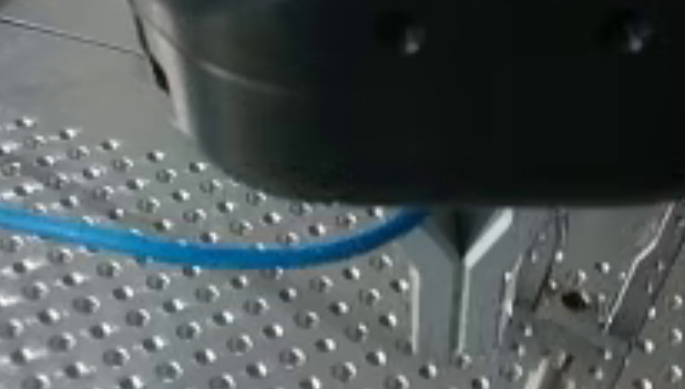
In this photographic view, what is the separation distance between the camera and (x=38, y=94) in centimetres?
47.1

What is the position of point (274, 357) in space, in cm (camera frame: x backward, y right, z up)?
(-36.8, -2.5, -6.0)

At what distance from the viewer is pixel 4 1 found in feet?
1.724

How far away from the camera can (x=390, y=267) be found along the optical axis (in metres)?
0.409

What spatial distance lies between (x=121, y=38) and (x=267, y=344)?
209 millimetres

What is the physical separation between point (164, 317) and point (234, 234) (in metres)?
0.053

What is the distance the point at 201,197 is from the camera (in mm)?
430

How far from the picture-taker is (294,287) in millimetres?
397

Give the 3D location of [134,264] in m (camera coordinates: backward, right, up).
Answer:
(-0.398, -0.081, -0.027)

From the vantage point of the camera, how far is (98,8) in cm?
52.9

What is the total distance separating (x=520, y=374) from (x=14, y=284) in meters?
0.193

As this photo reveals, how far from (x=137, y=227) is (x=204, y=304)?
0.161ft

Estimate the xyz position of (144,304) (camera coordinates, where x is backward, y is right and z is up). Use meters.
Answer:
(-0.382, -0.075, -0.041)

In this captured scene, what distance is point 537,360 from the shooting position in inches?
9.41

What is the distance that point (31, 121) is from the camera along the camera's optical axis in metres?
0.458

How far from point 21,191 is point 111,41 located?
0.112 meters

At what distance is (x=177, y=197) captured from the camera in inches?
17.01
